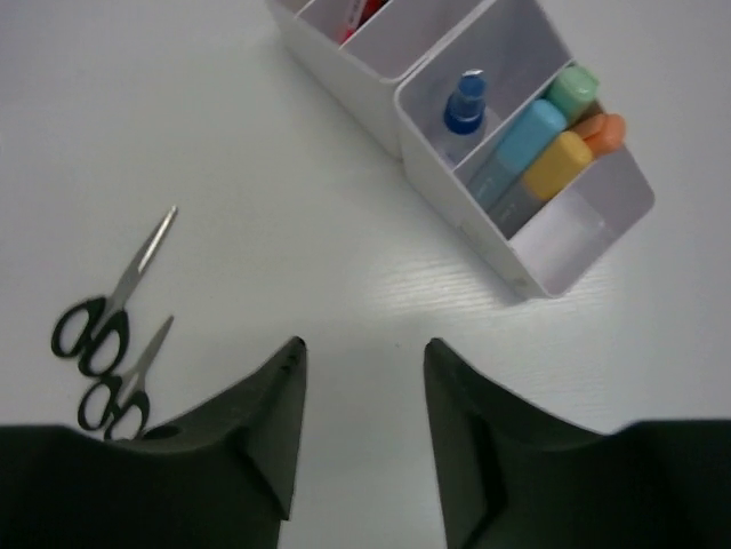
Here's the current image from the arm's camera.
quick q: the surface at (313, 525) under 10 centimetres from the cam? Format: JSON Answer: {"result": false}
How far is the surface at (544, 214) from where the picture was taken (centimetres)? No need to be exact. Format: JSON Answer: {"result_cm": 34}
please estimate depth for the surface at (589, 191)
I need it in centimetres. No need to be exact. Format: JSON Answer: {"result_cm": 33}
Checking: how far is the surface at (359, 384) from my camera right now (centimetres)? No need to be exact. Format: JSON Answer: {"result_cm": 35}
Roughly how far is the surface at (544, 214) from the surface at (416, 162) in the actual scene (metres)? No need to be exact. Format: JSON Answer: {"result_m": 0.12}
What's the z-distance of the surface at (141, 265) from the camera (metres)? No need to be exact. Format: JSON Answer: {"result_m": 0.38}
